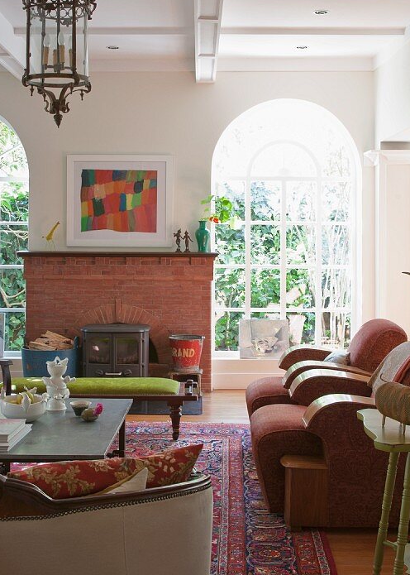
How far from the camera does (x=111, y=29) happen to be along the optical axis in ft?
19.6

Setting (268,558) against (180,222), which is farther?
(180,222)

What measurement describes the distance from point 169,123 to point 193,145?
0.31 meters

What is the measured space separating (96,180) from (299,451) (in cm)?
402

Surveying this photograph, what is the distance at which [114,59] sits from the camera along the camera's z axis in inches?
276

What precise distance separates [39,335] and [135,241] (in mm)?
1278

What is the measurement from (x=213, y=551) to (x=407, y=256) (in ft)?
13.2

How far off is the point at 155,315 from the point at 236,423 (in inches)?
62.0

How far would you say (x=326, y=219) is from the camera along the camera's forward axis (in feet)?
25.4

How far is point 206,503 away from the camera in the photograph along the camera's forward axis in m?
2.22

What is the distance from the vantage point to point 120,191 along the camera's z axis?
7150 millimetres

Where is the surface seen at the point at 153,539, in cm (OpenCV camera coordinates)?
(-14, 69, 206)

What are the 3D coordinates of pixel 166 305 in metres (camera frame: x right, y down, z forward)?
(-0.36, 0.17, 7.10)

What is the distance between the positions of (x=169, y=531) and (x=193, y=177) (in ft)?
17.6

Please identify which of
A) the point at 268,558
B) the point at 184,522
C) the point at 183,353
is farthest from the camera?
the point at 183,353

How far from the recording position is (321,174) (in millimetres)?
7643

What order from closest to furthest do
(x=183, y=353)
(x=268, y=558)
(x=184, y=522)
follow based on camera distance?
1. (x=184, y=522)
2. (x=268, y=558)
3. (x=183, y=353)

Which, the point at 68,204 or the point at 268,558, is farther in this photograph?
the point at 68,204

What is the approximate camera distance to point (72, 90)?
338cm

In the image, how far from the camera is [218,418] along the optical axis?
6126mm

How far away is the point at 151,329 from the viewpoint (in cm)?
712

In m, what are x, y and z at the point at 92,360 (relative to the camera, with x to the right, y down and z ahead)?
(-1.01, 0.65, 6.76)

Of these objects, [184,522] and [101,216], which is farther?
[101,216]
